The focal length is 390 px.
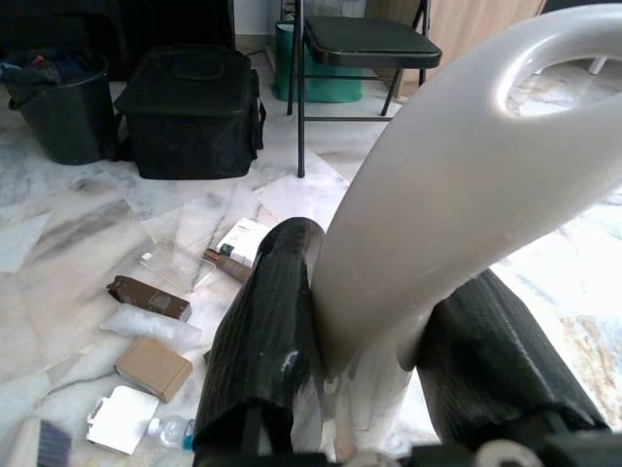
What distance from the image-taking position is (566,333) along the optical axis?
0.970 m

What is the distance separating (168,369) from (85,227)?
52.4cm

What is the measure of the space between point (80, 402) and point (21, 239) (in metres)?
0.504

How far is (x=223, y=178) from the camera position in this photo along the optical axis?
4.176 ft

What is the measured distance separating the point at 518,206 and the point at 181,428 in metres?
0.802

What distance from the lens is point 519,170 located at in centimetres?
7.2

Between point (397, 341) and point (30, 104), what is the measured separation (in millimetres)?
1354

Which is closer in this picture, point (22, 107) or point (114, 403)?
point (114, 403)

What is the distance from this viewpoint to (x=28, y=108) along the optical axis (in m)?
1.109

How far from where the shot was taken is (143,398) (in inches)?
29.54

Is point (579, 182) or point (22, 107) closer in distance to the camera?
point (579, 182)

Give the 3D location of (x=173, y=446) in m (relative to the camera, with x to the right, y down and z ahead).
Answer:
(-0.246, 0.392, 0.708)

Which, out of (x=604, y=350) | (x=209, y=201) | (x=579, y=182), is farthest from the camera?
(x=209, y=201)

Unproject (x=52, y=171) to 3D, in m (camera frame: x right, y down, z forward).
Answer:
(-0.800, -0.180, 1.221)

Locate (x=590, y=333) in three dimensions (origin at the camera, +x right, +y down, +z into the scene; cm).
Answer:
(70.5, 26.0, 97.8)

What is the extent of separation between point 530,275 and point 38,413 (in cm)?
120.5

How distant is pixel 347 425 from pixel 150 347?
81.3 cm

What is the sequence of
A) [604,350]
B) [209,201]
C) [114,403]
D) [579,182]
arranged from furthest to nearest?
[209,201], [604,350], [114,403], [579,182]

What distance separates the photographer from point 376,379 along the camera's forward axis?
2.93 inches

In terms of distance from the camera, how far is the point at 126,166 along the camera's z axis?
127.1cm

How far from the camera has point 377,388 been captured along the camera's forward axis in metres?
0.077

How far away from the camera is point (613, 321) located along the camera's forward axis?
3.316ft

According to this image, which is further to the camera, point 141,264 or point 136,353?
point 141,264
